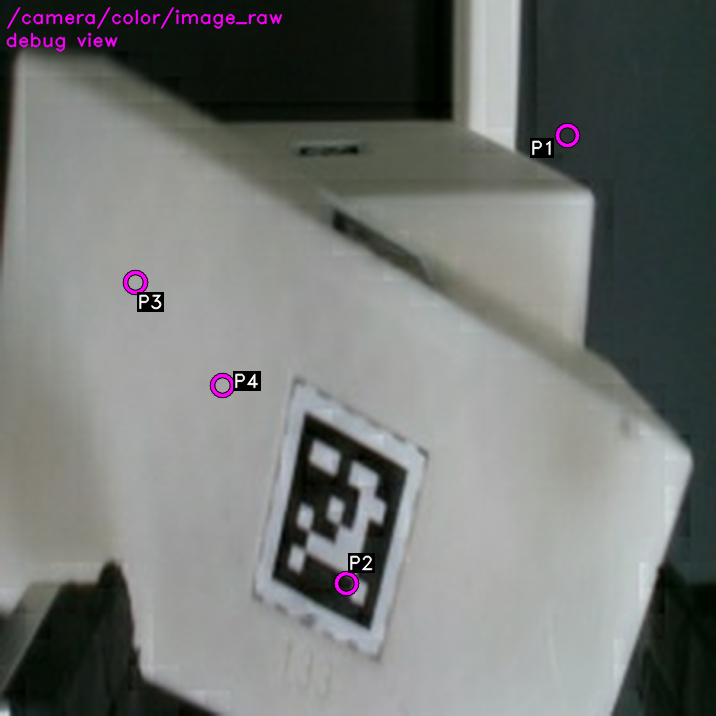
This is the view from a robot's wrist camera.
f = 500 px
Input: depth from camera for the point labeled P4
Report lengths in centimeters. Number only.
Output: 9.0
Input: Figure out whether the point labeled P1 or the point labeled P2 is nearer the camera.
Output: point labeled P2
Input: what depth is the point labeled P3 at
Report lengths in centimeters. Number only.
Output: 8.8
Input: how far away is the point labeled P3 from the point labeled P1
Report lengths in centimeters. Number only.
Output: 21.6
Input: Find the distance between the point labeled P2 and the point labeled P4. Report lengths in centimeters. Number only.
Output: 3.1
